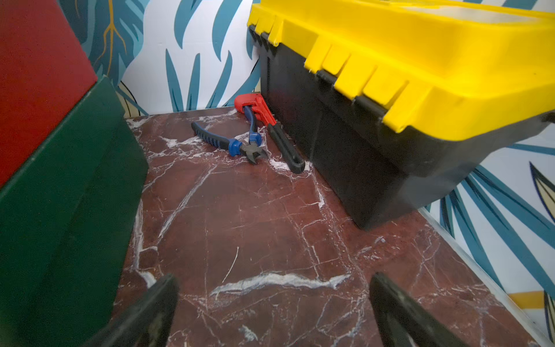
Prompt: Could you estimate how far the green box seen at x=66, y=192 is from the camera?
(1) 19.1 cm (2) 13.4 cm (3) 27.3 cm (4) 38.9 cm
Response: 2

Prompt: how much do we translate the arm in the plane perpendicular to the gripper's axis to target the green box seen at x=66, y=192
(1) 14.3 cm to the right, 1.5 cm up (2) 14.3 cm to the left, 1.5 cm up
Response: 2

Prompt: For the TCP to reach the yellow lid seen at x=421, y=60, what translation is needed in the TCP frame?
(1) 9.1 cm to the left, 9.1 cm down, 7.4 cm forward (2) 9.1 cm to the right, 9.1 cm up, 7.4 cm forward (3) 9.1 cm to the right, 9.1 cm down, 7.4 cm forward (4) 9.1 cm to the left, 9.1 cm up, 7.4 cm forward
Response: 2

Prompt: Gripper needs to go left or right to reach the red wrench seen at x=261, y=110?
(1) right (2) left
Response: 2

